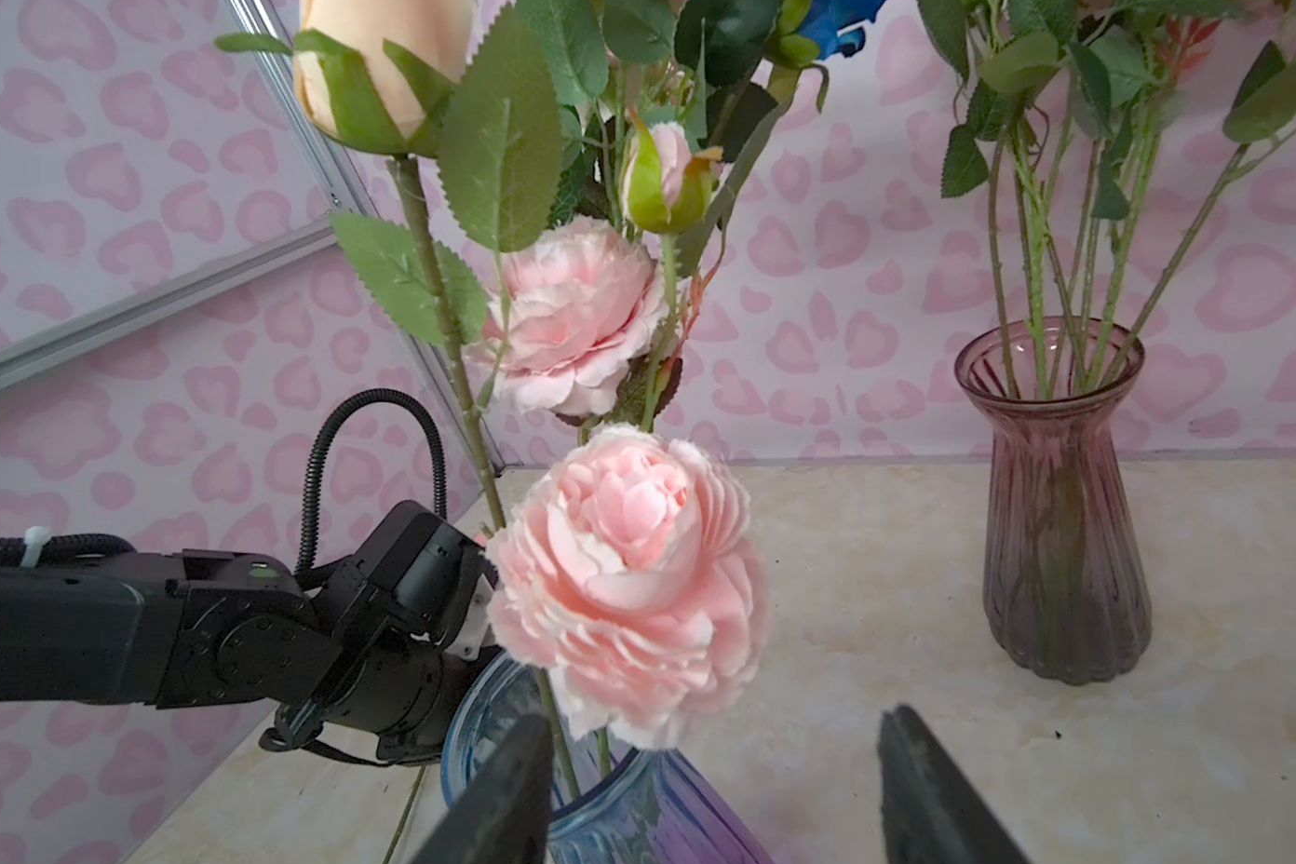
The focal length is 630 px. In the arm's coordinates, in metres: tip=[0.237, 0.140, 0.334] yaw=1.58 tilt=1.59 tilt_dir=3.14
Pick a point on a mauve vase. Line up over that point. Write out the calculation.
Mauve vase: pixel (1058, 521)
Going straight down, the gripper lands: below the image
Error right in the image ≈ 0.158 m
Error up in the image ≈ 0.243 m
Image right, in the arm's axes = (cos(yaw), sin(yaw)) = (cos(1.58), sin(1.58)) = (-0.009, 1.000)
Image up, in the arm's axes = (-sin(yaw), cos(yaw)) = (-1.000, -0.009)
Move = error right * image right + error up * image up = 0.158 * (-0.009, 1.000) + 0.243 * (-1.000, -0.009) = (-0.244, 0.156) m
Goal = tip + move = (0.237, 0.140) + (-0.244, 0.156) = (-0.007, 0.296) m
Distance to move = sqrt((-0.244)^2 + 0.156^2) = 0.290 m
Lined up already (within 0.02 m)? 0.290 >= 0.02, so no
